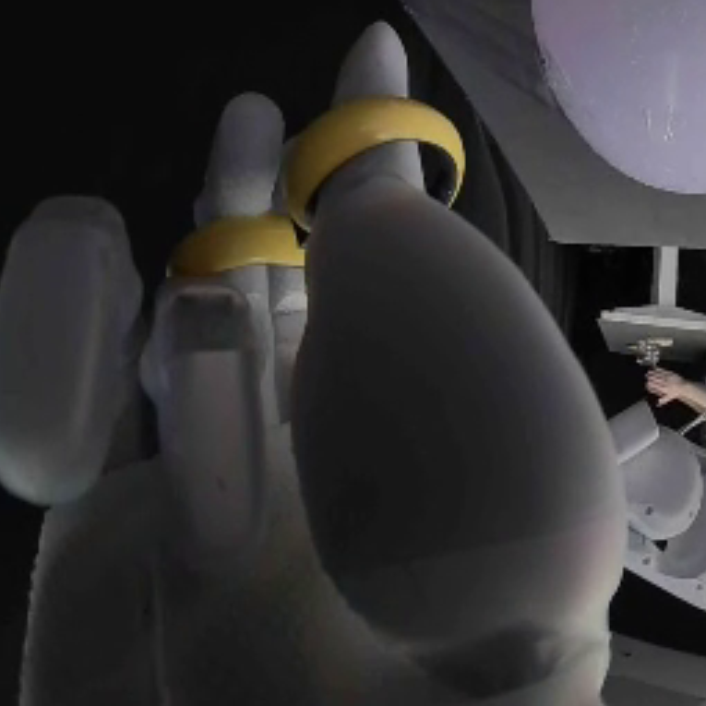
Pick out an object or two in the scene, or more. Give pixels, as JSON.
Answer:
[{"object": "yellow-handled scissors", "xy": [341, 175]}]

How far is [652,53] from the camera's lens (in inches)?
3.65

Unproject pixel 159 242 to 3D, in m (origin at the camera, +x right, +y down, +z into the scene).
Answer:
(-0.265, -0.111, 0.455)

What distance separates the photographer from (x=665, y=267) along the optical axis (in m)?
1.285

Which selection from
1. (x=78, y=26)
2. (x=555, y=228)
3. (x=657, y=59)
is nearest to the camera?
(x=657, y=59)

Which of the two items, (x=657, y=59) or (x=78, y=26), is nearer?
(x=657, y=59)

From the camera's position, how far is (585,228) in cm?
58.6

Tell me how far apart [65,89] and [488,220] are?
1.170 meters

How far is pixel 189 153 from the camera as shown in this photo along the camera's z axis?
456 mm

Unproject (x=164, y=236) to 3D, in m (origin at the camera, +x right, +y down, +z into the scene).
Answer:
(-0.259, -0.118, 0.459)

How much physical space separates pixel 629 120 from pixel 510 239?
1344 millimetres

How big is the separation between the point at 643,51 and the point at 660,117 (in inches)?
0.95

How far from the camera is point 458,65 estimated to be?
309 millimetres

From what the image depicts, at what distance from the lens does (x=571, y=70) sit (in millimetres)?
129

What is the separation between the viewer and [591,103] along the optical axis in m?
0.131

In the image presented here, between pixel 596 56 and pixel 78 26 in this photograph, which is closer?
pixel 596 56

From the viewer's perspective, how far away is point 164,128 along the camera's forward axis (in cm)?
42.0

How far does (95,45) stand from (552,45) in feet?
1.625
